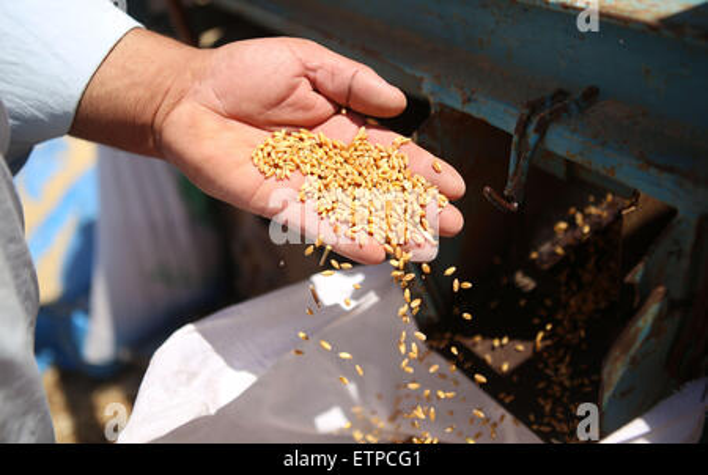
**Question:** How much distance separates the camera from the white plastic sack located at (307, 387)?
**Answer:** Approximately 50.4 cm.

